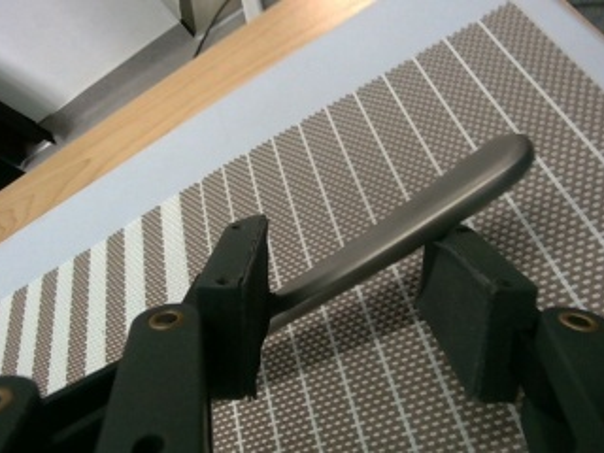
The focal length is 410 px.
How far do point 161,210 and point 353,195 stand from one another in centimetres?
9.6

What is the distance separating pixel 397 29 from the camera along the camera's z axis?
0.558 ft

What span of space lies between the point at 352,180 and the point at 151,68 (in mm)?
1695

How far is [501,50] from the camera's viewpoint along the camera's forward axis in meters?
0.143

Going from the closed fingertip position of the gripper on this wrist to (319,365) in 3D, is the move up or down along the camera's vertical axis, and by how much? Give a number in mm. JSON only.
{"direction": "down", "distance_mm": 34}

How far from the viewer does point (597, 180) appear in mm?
111

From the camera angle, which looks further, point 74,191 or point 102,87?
point 102,87

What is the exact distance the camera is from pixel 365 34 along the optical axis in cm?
17.8

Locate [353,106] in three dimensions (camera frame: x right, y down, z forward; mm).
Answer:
(21, -48, 163)

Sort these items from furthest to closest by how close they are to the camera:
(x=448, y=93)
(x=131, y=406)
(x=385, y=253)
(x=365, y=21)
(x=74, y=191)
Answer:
1. (x=74, y=191)
2. (x=365, y=21)
3. (x=448, y=93)
4. (x=385, y=253)
5. (x=131, y=406)

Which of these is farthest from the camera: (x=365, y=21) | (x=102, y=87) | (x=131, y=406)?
(x=102, y=87)

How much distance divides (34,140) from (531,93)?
205.9 cm

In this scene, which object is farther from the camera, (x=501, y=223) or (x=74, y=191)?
(x=74, y=191)

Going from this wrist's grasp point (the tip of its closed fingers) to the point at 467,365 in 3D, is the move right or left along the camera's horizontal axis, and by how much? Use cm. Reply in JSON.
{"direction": "right", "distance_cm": 2.0}

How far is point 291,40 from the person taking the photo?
0.766 feet

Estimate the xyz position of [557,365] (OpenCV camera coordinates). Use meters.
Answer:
(0.038, 0.021, 0.059)

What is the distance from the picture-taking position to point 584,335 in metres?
0.063

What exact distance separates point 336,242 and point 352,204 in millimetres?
15

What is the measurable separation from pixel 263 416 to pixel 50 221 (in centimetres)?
18.0

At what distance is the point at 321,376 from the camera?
0.406ft

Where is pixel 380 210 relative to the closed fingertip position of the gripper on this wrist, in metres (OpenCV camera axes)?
(0.015, -0.014, 0.026)

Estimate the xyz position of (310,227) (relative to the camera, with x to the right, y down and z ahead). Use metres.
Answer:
(0.003, 0.000, 0.148)

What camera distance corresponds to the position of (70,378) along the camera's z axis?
174 millimetres

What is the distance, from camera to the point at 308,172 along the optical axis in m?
0.159

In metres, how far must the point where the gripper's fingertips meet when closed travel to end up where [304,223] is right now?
0.041

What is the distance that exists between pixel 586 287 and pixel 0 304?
0.867 ft
